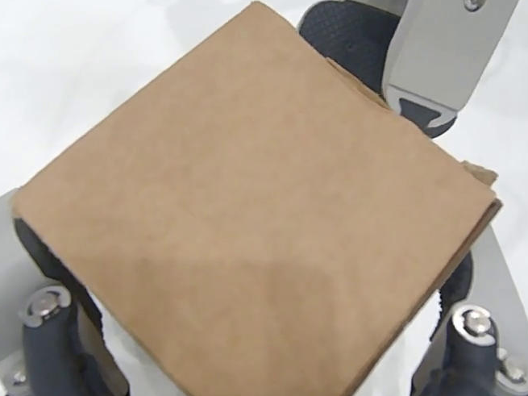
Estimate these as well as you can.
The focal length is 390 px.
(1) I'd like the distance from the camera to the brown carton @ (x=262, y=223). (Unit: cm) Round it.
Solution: 8 cm
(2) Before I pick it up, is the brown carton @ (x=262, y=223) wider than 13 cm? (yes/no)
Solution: No
